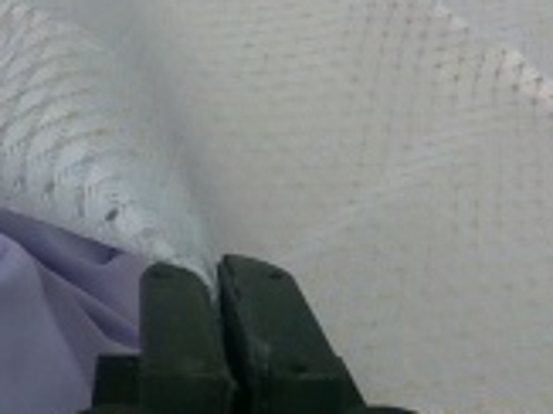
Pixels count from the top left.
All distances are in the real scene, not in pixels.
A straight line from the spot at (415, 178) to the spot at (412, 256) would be 25 mm long.
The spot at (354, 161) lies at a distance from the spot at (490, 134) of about 42 mm.
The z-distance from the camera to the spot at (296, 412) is 77 mm.
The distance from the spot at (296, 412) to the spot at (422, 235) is 136 mm.
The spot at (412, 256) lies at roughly 203 mm from the camera.
